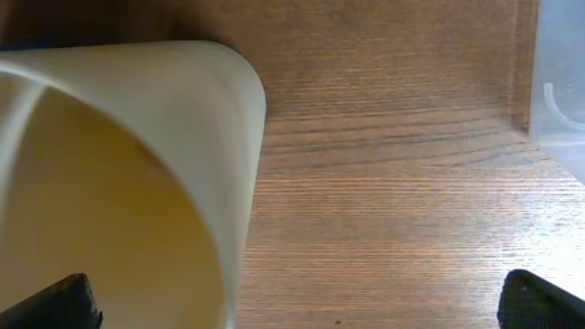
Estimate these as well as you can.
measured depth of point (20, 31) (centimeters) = 23.1
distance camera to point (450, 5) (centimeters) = 21.6
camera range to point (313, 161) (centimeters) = 24.9
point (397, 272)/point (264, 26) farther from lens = point (397, 272)
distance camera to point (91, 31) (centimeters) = 22.9
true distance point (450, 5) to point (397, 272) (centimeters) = 16.4
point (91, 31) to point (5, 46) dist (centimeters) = 5.0
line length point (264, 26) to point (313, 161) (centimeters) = 8.2
